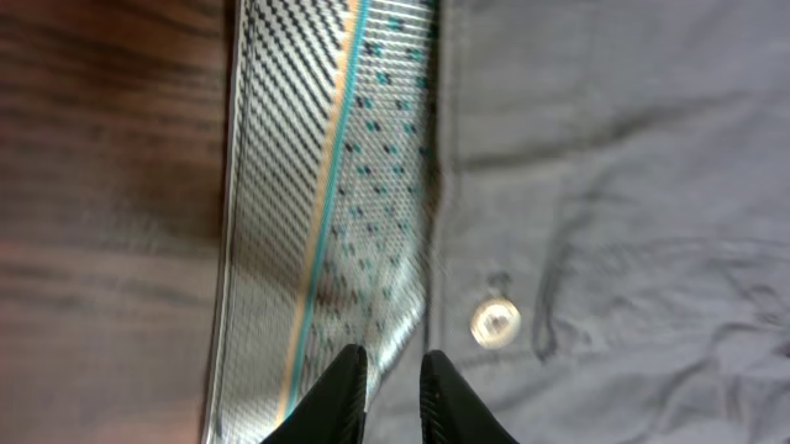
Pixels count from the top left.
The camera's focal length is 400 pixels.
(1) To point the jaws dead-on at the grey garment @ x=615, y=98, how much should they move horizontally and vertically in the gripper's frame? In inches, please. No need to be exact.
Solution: 3 inches right, then 2 inches up
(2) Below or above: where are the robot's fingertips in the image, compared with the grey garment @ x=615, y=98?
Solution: Below
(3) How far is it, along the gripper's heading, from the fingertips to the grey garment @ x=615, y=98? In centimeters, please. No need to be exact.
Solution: Around 5 centimeters
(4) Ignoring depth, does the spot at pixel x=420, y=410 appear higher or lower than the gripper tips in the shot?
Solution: Lower
